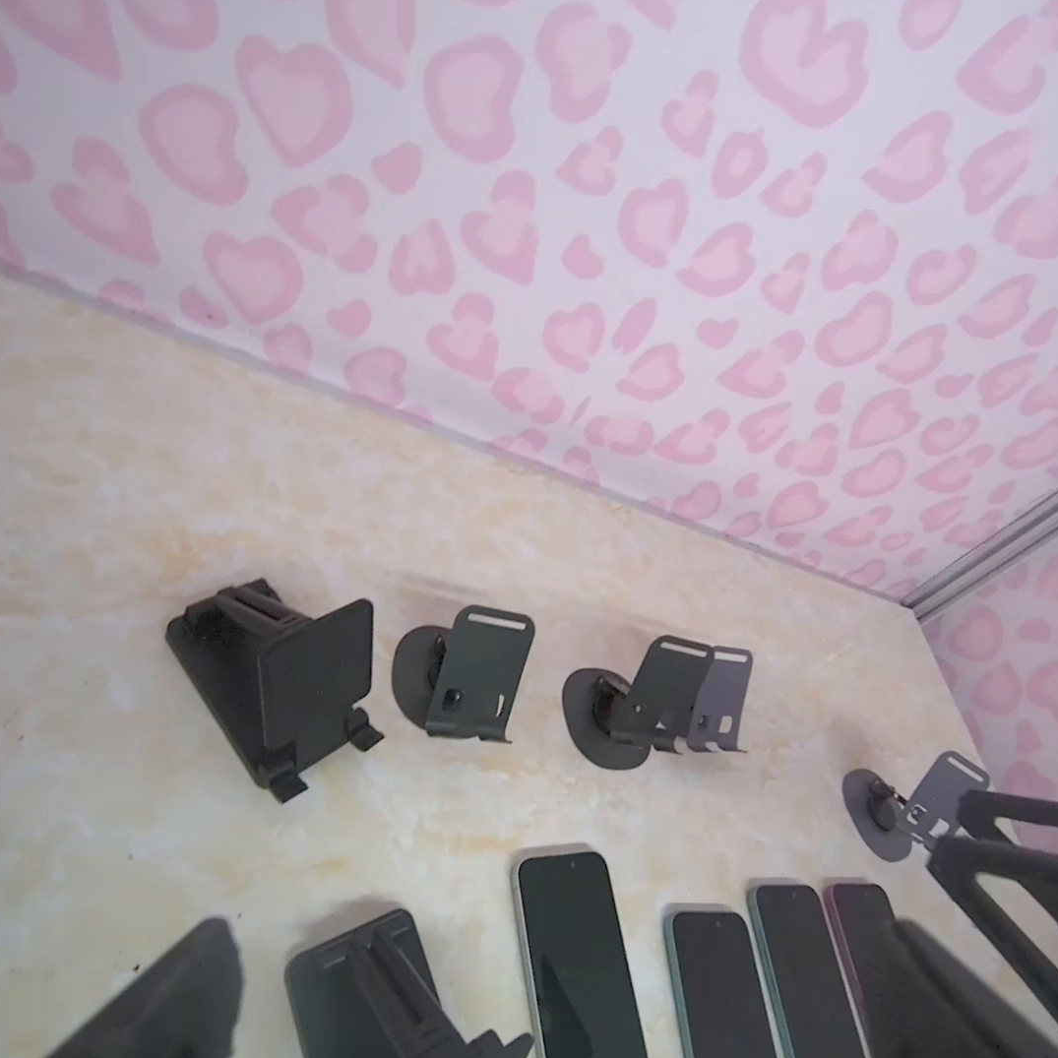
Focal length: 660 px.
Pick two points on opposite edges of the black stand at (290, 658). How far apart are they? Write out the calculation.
Physical size ≈ 10.8 cm
Opposite edges: (245, 585), (344, 743)
Apparent size = √((344 - 245)² + (743 - 585)²) = 186 px
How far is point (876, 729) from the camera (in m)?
0.721
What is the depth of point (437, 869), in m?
0.405
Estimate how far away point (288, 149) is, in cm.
47.0
